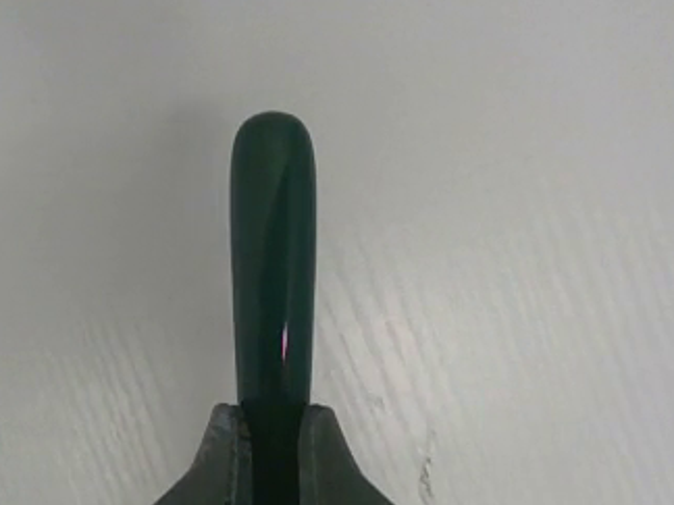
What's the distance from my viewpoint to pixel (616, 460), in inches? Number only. 8.9
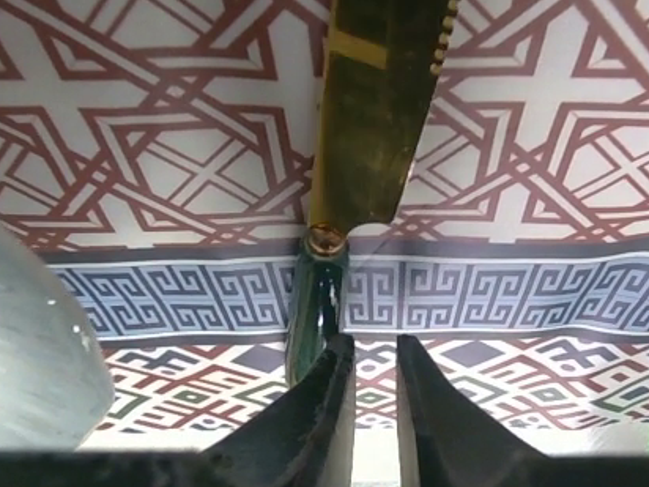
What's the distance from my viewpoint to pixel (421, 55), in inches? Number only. 3.3
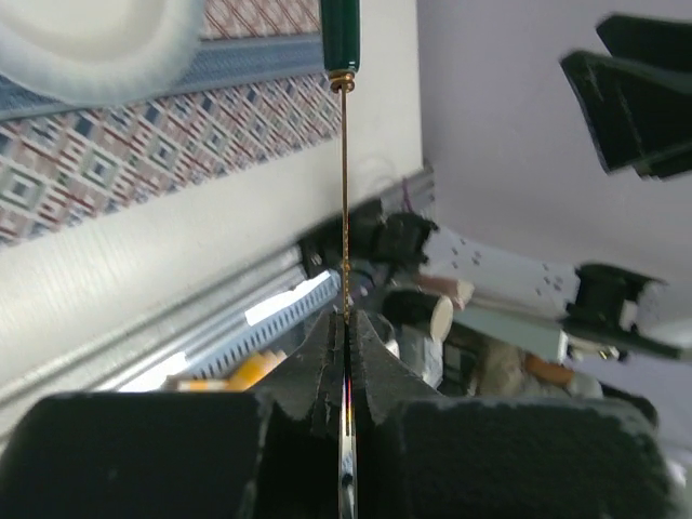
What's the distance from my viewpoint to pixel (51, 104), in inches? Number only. 12.9
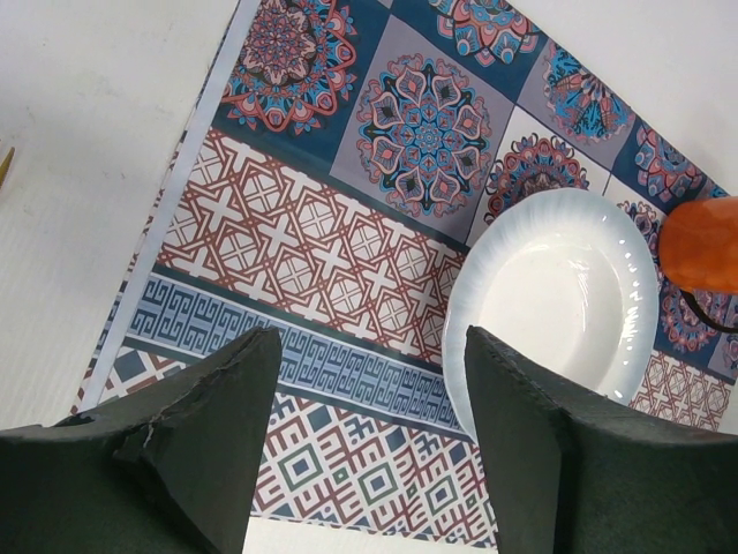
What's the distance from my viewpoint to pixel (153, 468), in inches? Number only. 2.6
